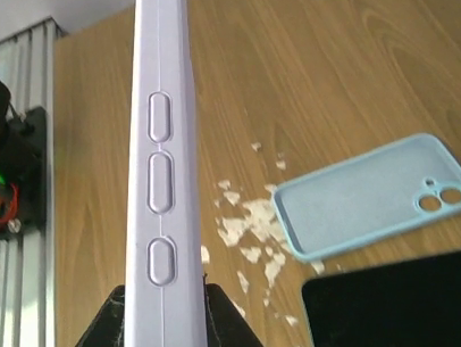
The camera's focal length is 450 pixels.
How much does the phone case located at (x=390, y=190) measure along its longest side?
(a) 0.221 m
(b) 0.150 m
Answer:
b
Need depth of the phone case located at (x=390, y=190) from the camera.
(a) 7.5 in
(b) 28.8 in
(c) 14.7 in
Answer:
c
